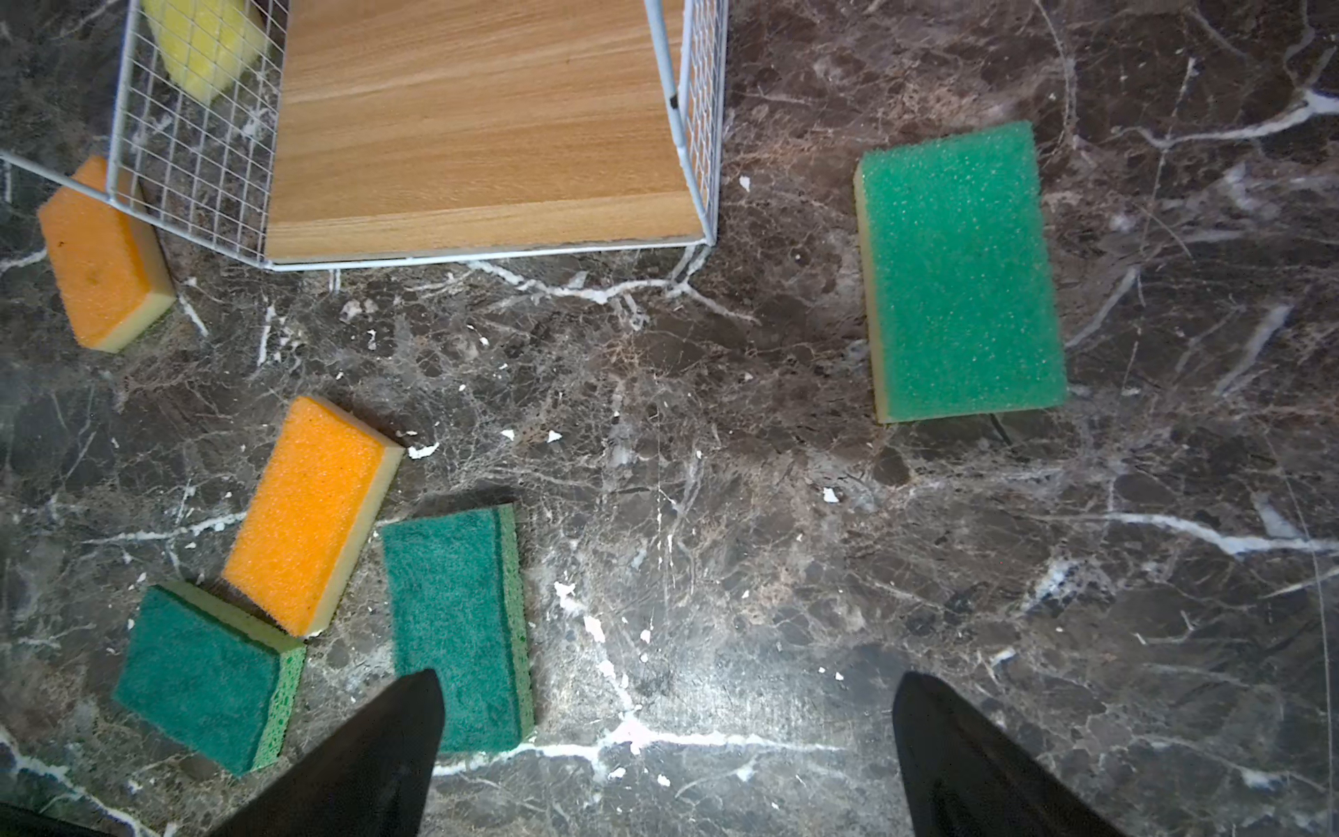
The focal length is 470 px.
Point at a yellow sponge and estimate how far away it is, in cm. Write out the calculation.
Location: (332, 466)
Endpoints: (268, 612), (352, 417)
Size in pixels = √((352 − 268)² + (612 − 417)²) = 212 px
Real size ≈ 12.0 cm
Depth = focal length × real size / size in pixels = 470 × 12.0 / 212 = 26.6 cm
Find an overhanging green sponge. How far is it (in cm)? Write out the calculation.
Location: (453, 565)
Endpoints: (393, 638), (525, 625)
Size in pixels = √((525 − 393)² + (638 − 625)²) = 133 px
Real size ≈ 7.3 cm
Depth = focal length × real size / size in pixels = 470 × 7.3 / 133 = 25.8 cm
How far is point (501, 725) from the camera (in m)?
0.239
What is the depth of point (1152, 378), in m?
0.204
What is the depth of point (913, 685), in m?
0.091
